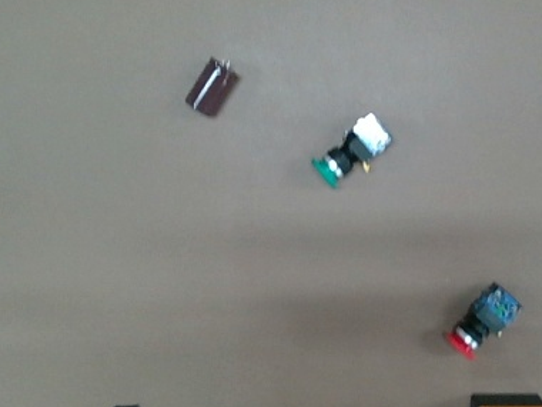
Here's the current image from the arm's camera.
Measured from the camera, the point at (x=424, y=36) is 53.7cm away.
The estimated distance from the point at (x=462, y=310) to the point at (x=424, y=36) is 28.6cm.
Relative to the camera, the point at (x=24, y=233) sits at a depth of 62.2cm.
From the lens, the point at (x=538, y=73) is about 52.4cm away.
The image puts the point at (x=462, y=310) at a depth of 56.3cm.
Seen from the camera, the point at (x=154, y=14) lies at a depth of 57.4cm.
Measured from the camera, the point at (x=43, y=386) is 64.0cm away.
